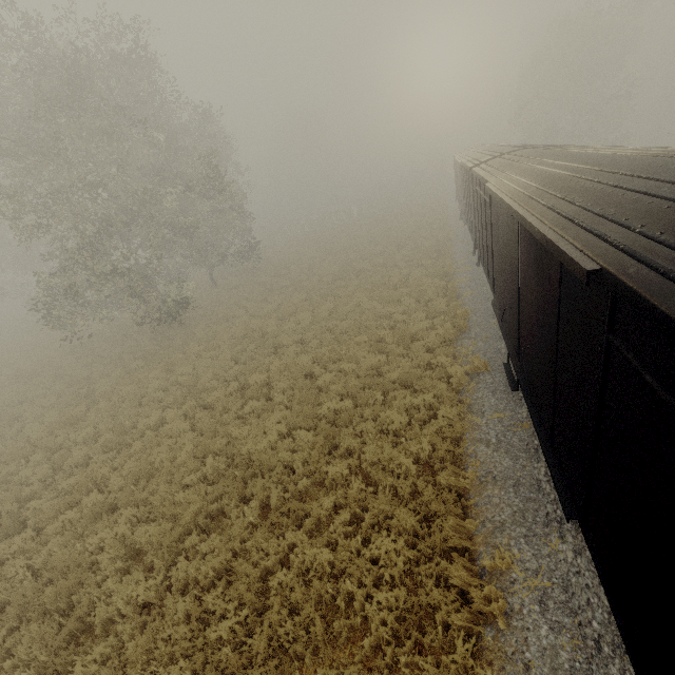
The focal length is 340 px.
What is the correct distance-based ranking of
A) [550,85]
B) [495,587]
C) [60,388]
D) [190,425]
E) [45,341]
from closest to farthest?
[495,587] < [190,425] < [60,388] < [45,341] < [550,85]

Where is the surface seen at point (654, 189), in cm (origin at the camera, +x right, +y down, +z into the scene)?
(380, -178, 405)

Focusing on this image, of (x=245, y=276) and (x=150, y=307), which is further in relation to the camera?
(x=245, y=276)

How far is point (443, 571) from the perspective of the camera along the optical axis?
19.6ft

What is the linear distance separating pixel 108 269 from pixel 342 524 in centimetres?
1758

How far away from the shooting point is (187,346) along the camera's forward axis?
17922 millimetres

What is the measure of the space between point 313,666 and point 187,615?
104 inches

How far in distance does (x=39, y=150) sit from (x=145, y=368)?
11033 millimetres

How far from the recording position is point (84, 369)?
18719mm

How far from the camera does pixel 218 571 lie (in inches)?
272

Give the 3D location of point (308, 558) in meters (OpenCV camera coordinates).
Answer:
(-0.57, 4.32, 6.60)

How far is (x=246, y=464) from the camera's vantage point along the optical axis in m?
9.51

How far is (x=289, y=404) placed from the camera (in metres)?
11.3

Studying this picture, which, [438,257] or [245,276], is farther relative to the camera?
[245,276]

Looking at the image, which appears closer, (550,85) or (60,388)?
(60,388)

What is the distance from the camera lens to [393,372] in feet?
36.5

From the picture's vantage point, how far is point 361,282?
20688mm

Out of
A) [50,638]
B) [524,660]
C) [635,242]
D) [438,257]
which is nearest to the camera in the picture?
[635,242]

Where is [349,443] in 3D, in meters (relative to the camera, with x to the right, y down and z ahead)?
(0.32, 2.83, 9.02)

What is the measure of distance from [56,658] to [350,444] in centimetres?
670

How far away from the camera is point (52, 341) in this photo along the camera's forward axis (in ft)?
84.4
